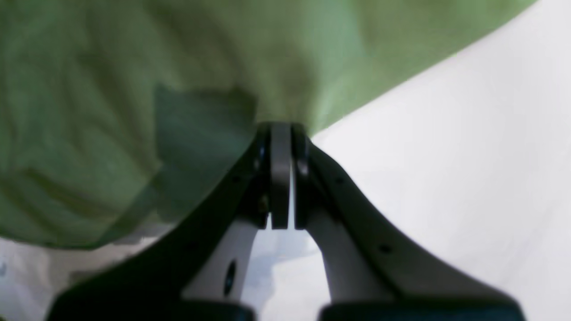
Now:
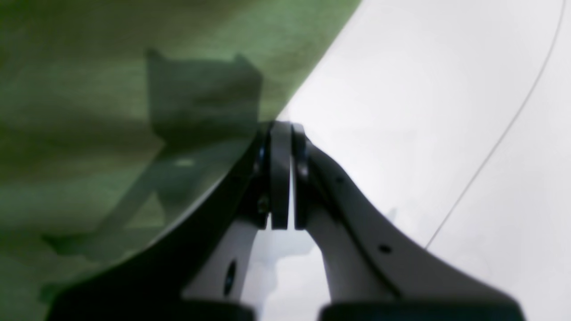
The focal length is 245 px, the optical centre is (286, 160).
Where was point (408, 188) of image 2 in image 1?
[461, 253]
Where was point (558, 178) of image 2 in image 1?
out of view
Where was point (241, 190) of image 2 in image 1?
on the gripper
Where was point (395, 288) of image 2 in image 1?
on the gripper
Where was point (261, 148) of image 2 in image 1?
on the gripper
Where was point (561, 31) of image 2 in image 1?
out of view
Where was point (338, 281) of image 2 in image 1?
on the gripper
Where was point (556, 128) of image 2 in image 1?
out of view
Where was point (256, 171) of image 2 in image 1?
on the gripper
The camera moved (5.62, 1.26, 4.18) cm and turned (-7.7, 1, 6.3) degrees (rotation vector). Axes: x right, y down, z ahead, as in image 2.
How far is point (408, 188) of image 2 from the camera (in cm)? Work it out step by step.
Match in image 1: (461, 253)
Lens distortion: small
With the camera's turn undone = (461, 253) rotated by (7.7, -1, -6.3) degrees = (456, 198)
Parallax in x = 456 - 408 = 48 px
Pixels from centre = 456 - 286 = 170 px
Depth = (focal length * move right - pixels from centre * move ahead) / parallax = (245 * 5.62 - 170 * 4.18) / 48 = (1376.9 - 710.6) / 48 = 666.3 / 48 = 13.9 cm
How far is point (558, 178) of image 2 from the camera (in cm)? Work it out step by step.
Match in image 1: out of view, so can't triangulate
Depth ~ 14.6 cm
